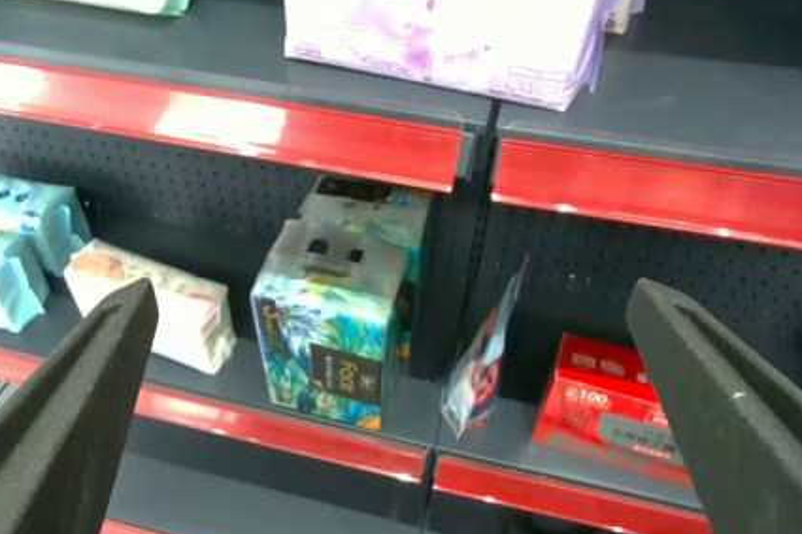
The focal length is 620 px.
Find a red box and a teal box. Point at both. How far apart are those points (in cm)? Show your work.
Red box: at (601, 408), depth ≈ 60.6 cm
Teal box: at (323, 295), depth ≈ 56.2 cm
Difference in the image plane ≈ 29.3 cm
Depth difference = 60.6 − 56.2 = 4.4 cm
Distance = √(difference in the image plane² + depth difference²) = √(29.3² + 4.4²) = 29.6 cm
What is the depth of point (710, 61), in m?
0.440
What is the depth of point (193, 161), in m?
0.811
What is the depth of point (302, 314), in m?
0.567
